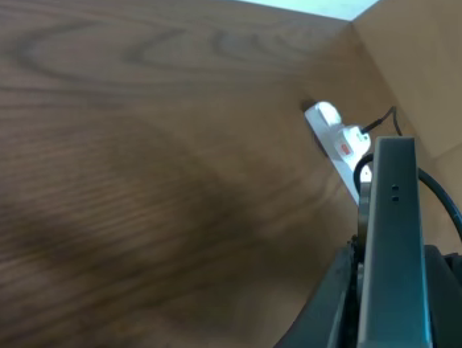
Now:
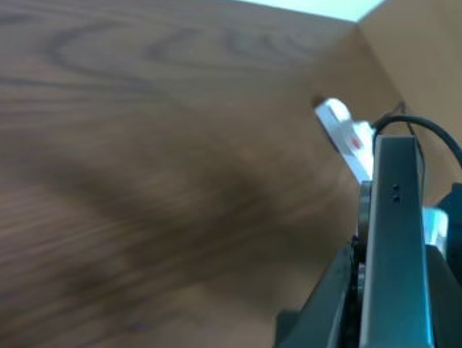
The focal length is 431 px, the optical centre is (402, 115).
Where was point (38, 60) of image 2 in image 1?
[2, 63]
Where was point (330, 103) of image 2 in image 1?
[320, 107]
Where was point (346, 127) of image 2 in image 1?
[336, 132]
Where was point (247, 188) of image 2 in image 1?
[228, 197]
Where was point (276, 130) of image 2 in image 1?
[262, 135]
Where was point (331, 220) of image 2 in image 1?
[317, 229]
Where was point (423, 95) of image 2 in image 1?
[417, 98]
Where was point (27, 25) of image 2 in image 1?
out of view
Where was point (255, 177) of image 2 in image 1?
[237, 186]
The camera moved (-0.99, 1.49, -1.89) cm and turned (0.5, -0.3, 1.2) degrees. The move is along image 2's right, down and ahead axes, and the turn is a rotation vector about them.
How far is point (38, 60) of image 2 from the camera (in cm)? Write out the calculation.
Match in image 1: (2, 63)
Lens distortion: too large to triangulate
Depth: about 36.1 cm
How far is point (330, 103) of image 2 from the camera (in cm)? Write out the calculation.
Match in image 1: (320, 107)
Lens distortion: small
With the camera's turn undone = (320, 107) rotated by (-0.5, 0.3, -1.2) degrees = (322, 112)
Parallax in y = 112 - 103 = 9 px, too small to triangulate
Depth: about 70.5 cm
